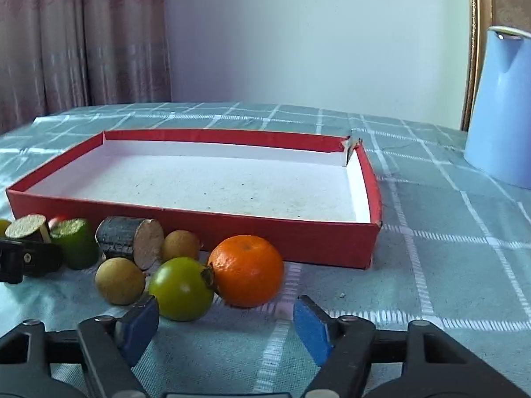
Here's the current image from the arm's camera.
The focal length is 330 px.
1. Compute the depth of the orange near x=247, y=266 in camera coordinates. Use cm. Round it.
17cm
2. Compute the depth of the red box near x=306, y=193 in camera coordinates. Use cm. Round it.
30cm
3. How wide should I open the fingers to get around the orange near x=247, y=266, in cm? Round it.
4cm
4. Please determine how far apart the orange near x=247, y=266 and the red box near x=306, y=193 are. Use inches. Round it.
6in
